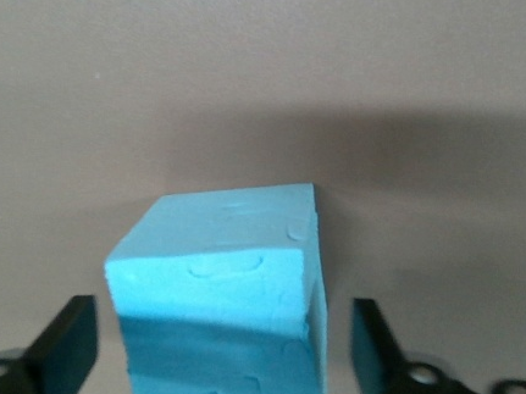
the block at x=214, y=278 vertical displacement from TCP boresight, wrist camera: up by 24 mm
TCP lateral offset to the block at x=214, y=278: left by 2 mm
